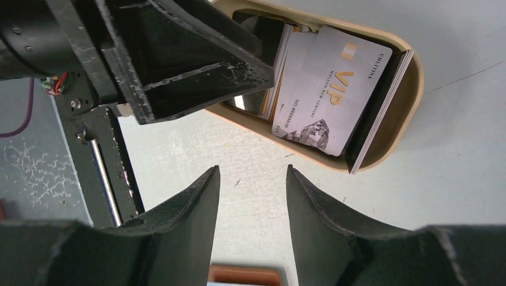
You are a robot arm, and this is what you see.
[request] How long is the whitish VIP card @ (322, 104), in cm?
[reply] It measures roughly 8.8 centimeters.
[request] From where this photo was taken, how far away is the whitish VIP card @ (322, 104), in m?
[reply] Looks like 0.199 meters.
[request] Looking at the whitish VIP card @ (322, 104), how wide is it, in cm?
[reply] About 5.6 centimeters, judging by the image.
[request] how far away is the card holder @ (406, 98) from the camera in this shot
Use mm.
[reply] Close to 171 millimeters.
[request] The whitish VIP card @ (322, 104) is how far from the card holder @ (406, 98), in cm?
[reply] My estimate is 5.7 centimeters.
